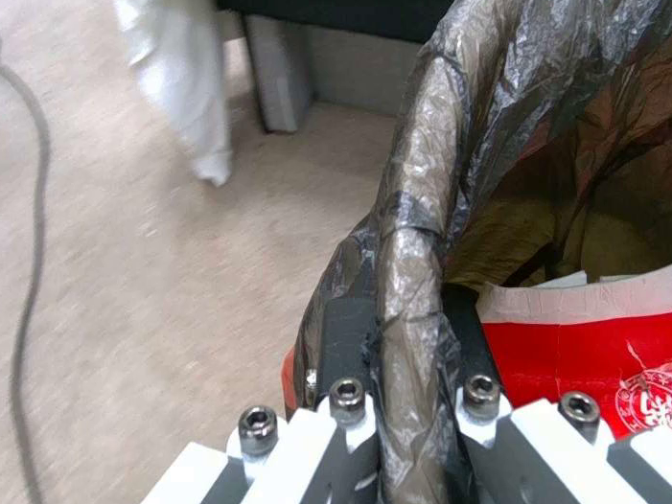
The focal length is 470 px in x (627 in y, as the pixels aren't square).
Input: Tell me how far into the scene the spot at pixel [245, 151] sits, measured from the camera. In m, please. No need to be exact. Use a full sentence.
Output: From the viewpoint of this photo, the spot at pixel [245, 151] is 0.80 meters away.
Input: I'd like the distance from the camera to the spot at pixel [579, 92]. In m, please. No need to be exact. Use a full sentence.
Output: The distance from the camera to the spot at pixel [579, 92] comes out to 0.15 meters.
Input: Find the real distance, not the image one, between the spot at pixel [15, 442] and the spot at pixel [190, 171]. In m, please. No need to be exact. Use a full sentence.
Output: The vector from the spot at pixel [15, 442] to the spot at pixel [190, 171] has a length of 0.38 meters.
